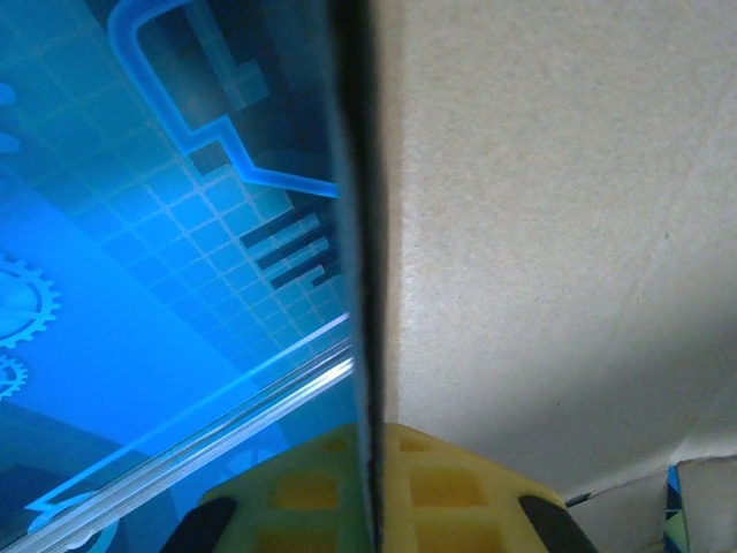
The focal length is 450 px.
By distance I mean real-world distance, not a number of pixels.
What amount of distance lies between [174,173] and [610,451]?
37.4 centimetres

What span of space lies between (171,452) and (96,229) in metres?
0.435

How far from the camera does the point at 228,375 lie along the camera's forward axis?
64.0cm

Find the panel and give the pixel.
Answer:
(541, 229)

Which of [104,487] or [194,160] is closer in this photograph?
[194,160]

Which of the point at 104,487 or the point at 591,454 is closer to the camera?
the point at 591,454

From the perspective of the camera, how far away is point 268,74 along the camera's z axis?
367 millimetres

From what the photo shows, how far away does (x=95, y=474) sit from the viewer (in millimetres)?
646

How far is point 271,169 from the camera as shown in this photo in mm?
434

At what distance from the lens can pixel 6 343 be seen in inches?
16.65

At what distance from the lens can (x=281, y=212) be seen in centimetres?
47.9

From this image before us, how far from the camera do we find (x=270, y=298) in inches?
22.48

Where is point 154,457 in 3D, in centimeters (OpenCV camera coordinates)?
(-33.1, 27.2, 68.7)

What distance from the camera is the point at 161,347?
1.747ft

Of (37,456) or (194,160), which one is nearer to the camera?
(194,160)

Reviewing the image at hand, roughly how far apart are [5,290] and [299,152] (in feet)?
0.937

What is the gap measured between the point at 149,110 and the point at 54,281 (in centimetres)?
18.6

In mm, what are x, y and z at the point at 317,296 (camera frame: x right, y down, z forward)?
(-72, 21, 616)
